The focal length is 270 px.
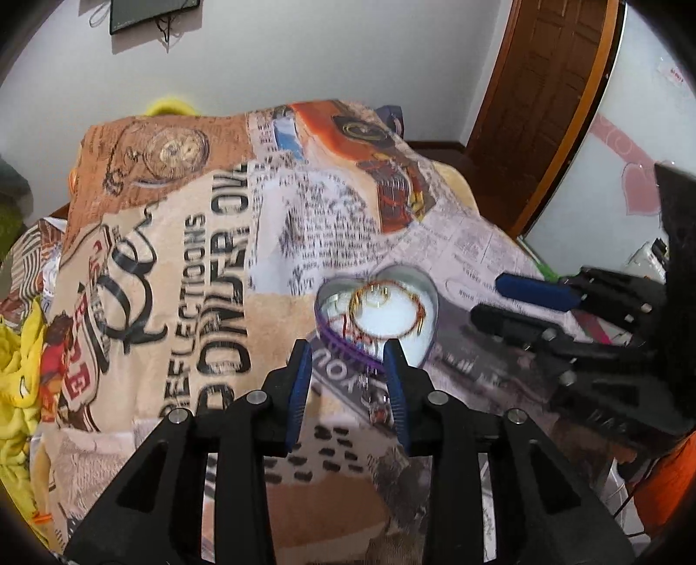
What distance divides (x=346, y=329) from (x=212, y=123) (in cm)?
67.2

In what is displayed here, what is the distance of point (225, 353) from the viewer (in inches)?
6.46

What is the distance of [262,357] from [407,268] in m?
0.141

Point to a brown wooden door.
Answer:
(539, 87)

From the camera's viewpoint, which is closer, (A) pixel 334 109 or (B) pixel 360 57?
(A) pixel 334 109

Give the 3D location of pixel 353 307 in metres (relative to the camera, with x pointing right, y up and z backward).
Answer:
(0.004, -0.021, -0.214)

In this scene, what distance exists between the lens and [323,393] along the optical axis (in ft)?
0.600

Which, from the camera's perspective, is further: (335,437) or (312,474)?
(335,437)

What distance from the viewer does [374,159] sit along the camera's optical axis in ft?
1.616

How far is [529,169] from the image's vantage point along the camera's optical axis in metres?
1.405

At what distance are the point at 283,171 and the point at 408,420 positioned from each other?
0.968 feet

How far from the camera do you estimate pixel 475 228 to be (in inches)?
12.82

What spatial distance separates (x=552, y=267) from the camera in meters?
1.004

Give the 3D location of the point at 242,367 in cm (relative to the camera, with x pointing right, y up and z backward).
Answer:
(-7.2, -6.0, -16.5)

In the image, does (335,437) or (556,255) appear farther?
(556,255)

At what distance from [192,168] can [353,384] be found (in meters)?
0.421

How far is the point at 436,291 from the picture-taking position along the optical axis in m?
0.213

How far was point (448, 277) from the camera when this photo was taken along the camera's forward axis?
263 millimetres
